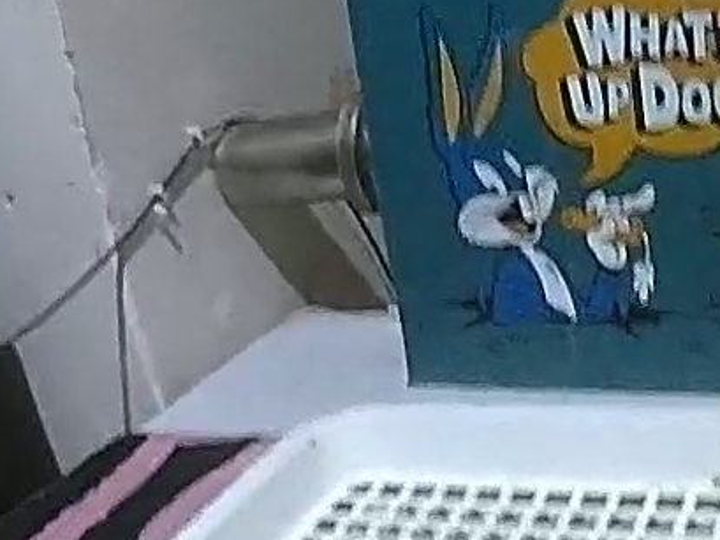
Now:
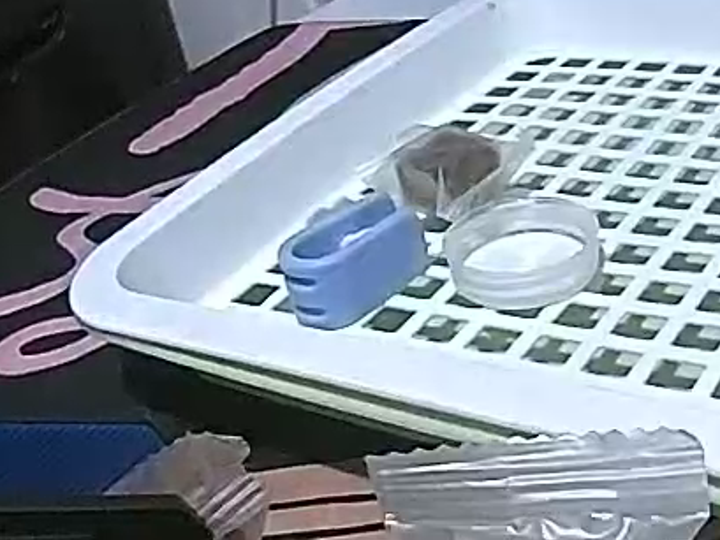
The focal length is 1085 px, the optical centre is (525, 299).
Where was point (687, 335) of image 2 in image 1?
out of view
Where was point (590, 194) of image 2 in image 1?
out of view
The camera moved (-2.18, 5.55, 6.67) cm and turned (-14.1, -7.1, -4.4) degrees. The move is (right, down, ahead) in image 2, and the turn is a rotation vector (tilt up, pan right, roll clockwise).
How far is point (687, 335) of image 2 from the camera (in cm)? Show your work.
Same point in image 1: out of view, so can't triangulate
Depth ≈ 25.3 cm
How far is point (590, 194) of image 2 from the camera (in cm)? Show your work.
Same point in image 1: out of view, so can't triangulate
Depth ≈ 32.0 cm
